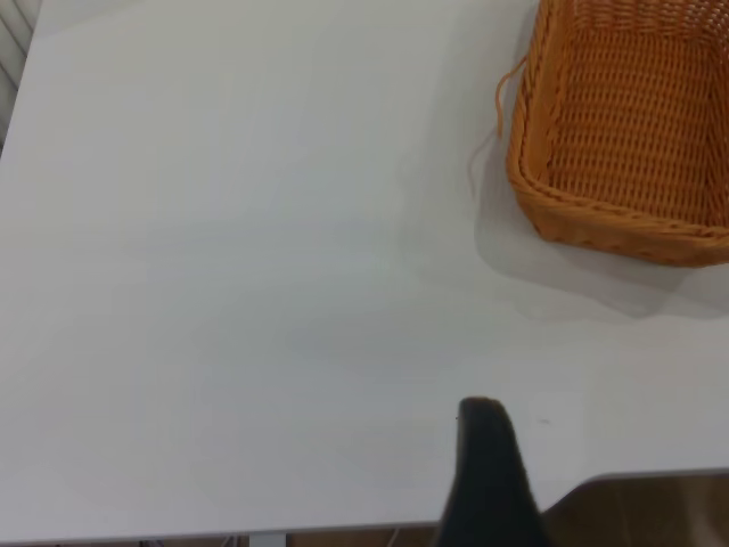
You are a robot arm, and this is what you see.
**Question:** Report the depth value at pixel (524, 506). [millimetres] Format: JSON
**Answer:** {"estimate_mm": 91}

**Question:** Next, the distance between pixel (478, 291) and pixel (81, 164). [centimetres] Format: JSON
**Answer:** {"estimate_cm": 34.3}

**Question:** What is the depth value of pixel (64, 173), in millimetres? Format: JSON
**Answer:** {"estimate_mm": 579}

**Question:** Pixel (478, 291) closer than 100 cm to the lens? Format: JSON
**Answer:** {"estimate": true}

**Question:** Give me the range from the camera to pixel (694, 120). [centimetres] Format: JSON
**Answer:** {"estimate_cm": 57.6}

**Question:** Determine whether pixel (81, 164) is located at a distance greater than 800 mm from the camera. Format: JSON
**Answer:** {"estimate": false}

